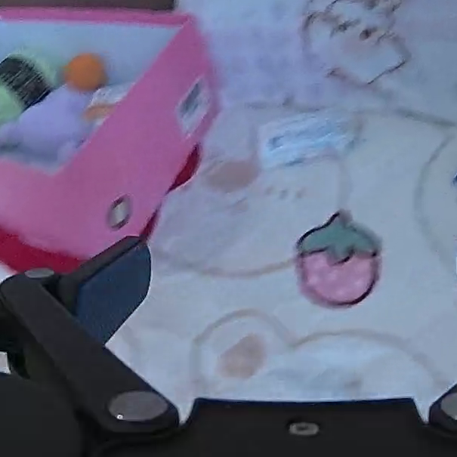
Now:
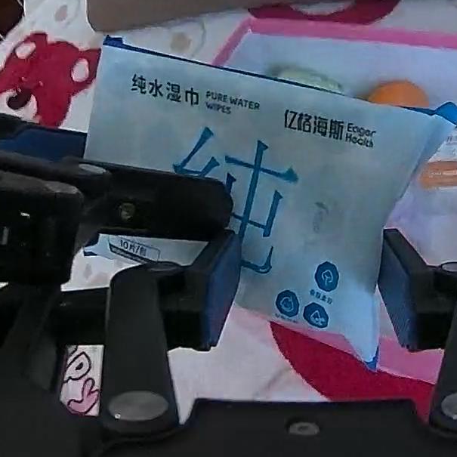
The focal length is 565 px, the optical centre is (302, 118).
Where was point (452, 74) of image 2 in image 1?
[114, 43]
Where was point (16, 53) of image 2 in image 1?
out of view
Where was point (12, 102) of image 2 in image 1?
out of view
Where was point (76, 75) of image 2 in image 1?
out of view
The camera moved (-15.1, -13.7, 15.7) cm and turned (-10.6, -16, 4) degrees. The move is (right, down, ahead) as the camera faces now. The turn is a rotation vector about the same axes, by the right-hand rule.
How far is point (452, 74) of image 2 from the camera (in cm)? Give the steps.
In image 1: (114, 43)
Lens distortion: too large to triangulate
Estimated depth ≈ 39.5 cm
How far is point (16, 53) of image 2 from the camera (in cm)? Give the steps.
In image 1: out of view, so can't triangulate
Estimated depth ≈ 79.4 cm
